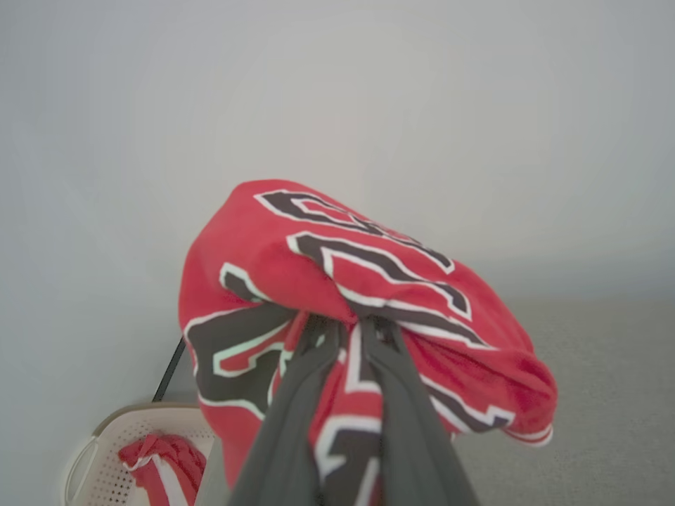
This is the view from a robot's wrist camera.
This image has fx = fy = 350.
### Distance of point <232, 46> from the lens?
about 39.4 centimeters

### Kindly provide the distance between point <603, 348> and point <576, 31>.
about 37.1 centimeters

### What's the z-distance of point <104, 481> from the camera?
about 60.2 centimeters

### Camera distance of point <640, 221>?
about 46.7 centimeters

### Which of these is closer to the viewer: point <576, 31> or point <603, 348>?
point <576, 31>

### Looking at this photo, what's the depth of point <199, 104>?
about 46.0 centimeters

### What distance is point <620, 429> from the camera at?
about 34.7 centimeters

